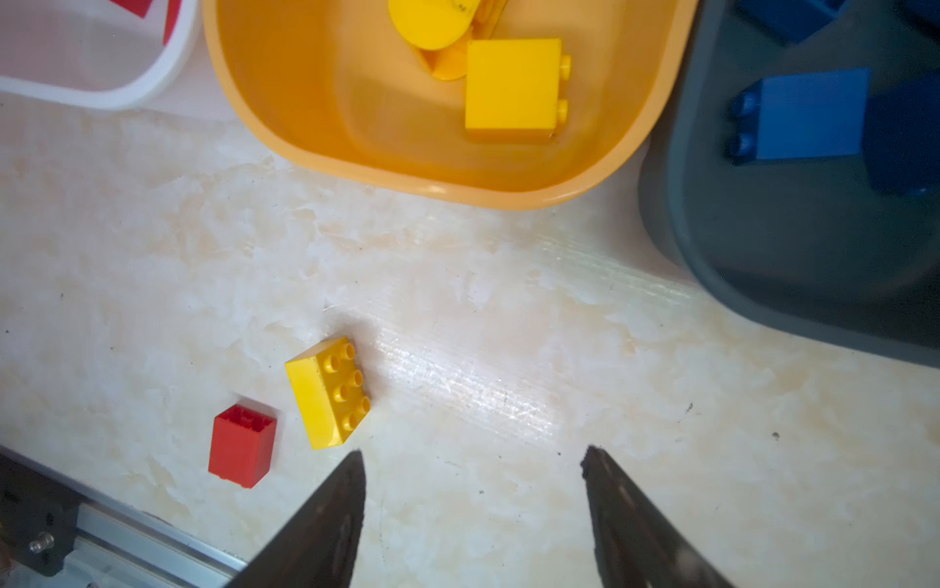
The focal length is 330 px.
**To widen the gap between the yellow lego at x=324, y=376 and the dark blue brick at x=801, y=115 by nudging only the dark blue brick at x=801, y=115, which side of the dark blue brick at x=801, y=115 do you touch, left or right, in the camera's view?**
left

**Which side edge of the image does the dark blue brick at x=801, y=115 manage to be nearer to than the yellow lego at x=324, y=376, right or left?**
right

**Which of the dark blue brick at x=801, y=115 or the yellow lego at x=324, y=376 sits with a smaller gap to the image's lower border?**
the yellow lego

